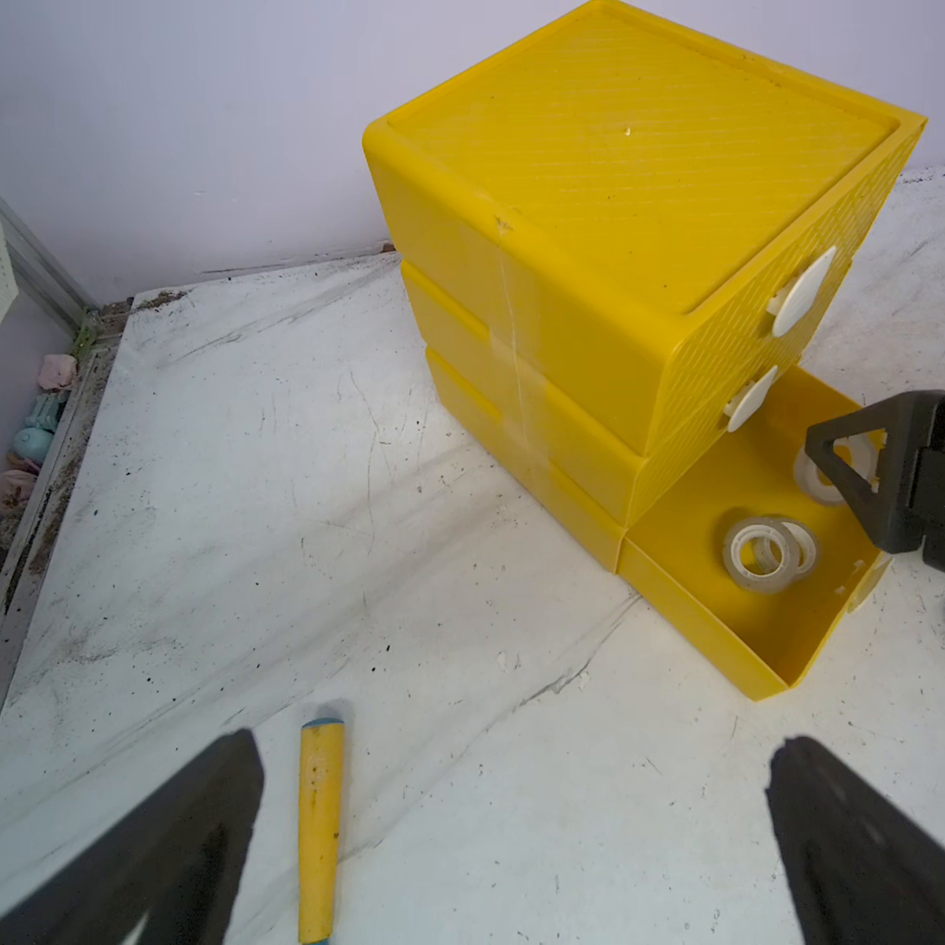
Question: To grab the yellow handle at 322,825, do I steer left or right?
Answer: left

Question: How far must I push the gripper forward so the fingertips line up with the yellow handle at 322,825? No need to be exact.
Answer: 5 in

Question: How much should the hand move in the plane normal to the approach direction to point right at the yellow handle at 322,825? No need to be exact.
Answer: left: 4 in / down: 9 in

